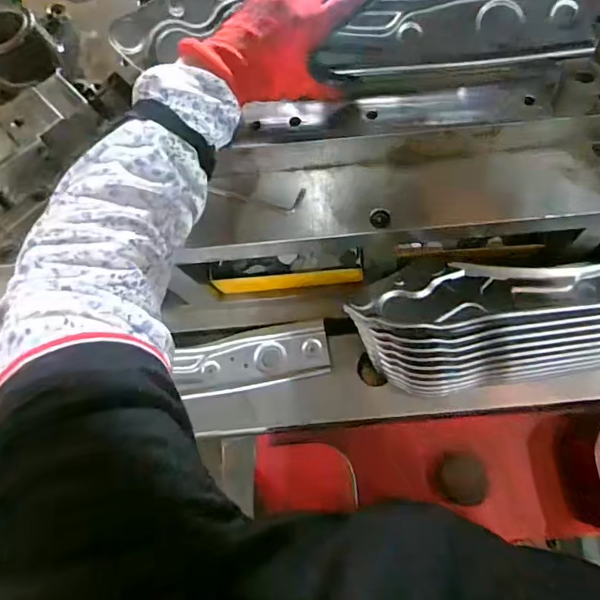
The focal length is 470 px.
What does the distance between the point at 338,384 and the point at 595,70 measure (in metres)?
0.48

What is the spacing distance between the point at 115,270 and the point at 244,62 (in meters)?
0.19

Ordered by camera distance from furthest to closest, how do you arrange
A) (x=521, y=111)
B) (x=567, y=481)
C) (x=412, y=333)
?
(x=567, y=481) → (x=412, y=333) → (x=521, y=111)

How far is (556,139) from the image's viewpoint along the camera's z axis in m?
0.45

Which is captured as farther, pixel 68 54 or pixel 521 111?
pixel 68 54

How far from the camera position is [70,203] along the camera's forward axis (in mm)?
302

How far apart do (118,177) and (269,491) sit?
16.49 inches

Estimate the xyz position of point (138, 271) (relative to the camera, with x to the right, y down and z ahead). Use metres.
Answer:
(-0.100, -0.019, 0.309)

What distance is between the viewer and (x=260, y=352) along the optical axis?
26.93 inches

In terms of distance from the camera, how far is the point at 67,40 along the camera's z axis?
57.8cm

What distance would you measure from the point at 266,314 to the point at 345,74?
36.9 cm

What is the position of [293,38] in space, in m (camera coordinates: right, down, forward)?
(-0.005, -0.207, 0.352)

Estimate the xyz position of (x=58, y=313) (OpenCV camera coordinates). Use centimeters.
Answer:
(-13.1, 0.6, 27.9)

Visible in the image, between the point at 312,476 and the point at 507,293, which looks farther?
the point at 312,476

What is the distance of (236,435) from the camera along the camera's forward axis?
65.4cm

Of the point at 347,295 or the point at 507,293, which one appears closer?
the point at 507,293

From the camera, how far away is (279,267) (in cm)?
64.0

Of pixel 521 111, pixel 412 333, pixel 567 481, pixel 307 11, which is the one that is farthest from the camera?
pixel 567 481

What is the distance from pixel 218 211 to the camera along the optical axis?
614mm

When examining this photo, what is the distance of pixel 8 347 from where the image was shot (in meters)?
0.27

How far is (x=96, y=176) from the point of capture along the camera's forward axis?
1.018ft

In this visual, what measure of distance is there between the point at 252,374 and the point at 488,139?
43.6 cm

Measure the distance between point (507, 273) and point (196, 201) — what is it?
383mm
